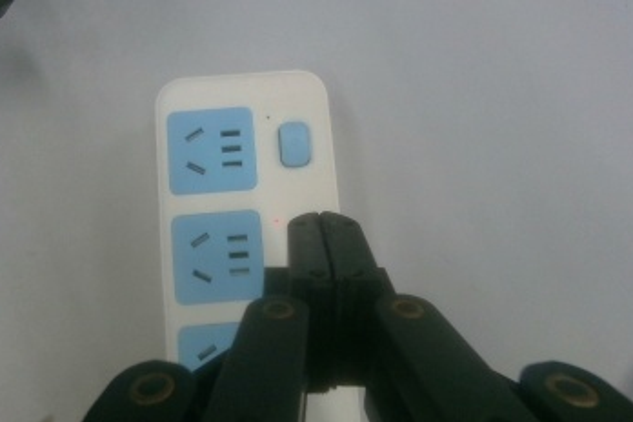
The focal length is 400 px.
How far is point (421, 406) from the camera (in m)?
0.054
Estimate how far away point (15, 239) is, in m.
0.179
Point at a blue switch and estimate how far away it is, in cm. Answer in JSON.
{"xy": [293, 144], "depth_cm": 15.8}
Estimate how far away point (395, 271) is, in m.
0.183
